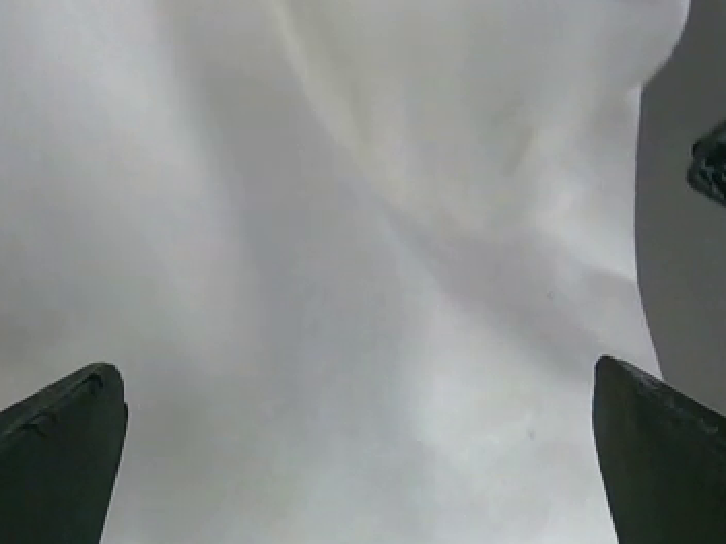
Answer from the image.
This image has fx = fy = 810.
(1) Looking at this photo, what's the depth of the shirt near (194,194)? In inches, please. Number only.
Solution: 7.3
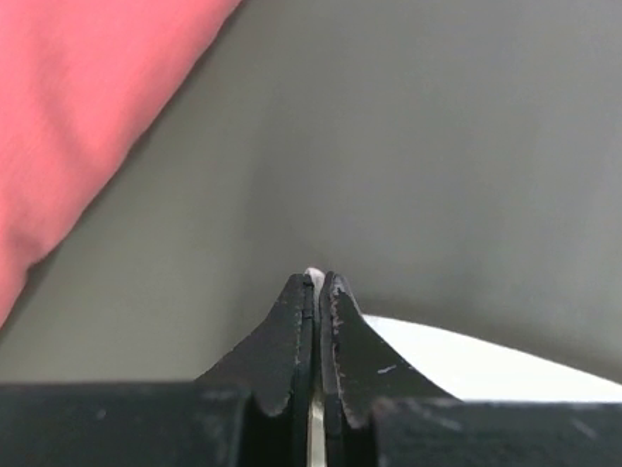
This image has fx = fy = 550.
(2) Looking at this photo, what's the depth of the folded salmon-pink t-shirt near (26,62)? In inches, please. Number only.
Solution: 4.9
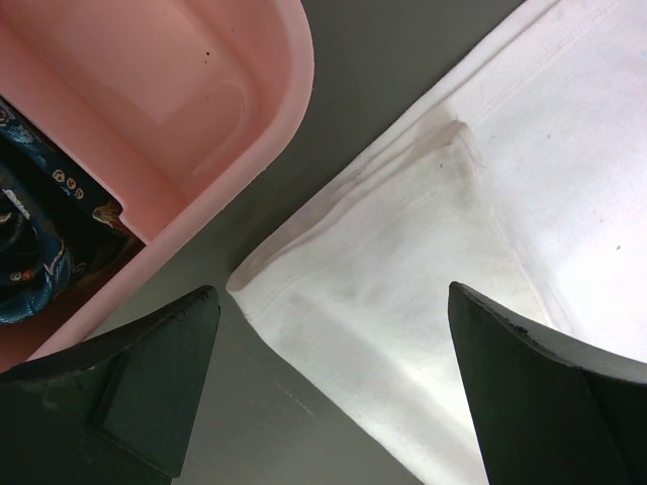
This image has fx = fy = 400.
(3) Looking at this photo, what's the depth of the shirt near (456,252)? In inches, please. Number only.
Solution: 7.5
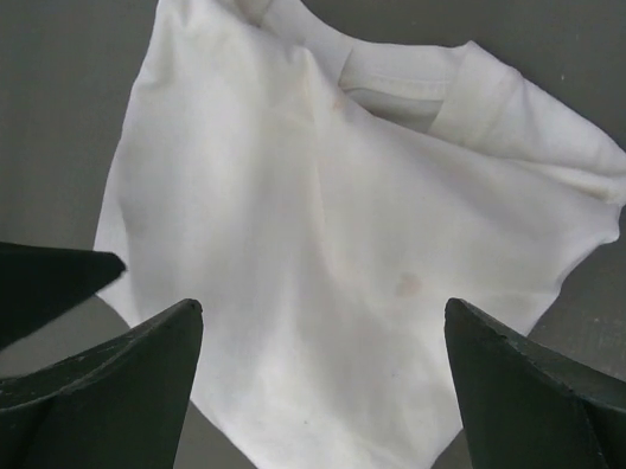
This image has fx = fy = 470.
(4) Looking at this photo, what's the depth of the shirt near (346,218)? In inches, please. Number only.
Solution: 9.0
